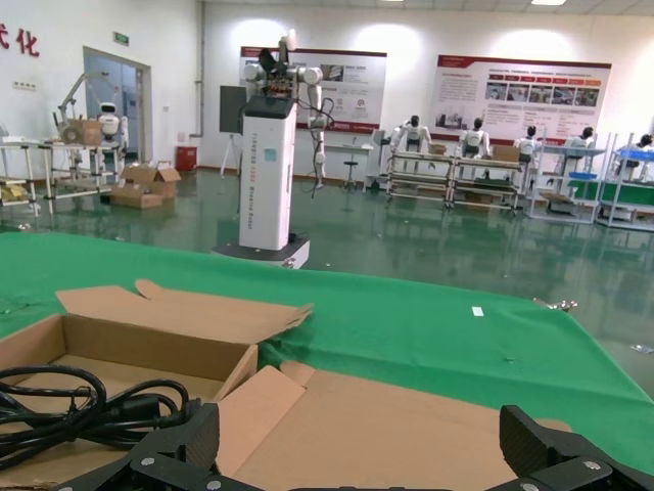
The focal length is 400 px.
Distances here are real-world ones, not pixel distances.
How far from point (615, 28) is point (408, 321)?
7.059 metres

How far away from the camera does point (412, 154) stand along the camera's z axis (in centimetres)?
578.5

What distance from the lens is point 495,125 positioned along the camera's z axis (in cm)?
611.2

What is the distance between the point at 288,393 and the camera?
421mm

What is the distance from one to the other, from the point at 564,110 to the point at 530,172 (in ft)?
4.177

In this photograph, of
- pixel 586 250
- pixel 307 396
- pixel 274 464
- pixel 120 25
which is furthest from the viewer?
pixel 120 25

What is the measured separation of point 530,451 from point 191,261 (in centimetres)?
79.6

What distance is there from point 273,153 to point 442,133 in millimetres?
4515

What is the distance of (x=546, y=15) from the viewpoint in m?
5.683

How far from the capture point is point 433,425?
1.339ft

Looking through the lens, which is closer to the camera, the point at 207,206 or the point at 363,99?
the point at 207,206

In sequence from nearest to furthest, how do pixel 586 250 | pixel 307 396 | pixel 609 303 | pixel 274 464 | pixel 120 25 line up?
pixel 274 464
pixel 307 396
pixel 609 303
pixel 586 250
pixel 120 25

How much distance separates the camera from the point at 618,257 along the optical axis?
403.1 cm

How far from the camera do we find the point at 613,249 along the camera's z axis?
4.269m

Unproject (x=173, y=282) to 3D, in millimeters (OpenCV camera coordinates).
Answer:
(-287, 64, 735)

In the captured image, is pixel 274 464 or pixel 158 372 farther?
pixel 158 372

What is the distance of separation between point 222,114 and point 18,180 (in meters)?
3.115

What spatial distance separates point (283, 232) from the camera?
269.5cm

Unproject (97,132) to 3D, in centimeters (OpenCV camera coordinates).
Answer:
(-266.0, -132.5, 455.5)

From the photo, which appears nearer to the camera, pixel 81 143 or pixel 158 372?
pixel 158 372

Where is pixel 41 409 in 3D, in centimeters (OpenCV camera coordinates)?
(-28.7, 16.1, 39.5)

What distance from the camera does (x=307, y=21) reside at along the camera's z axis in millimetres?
6266

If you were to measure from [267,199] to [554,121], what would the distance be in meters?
5.307
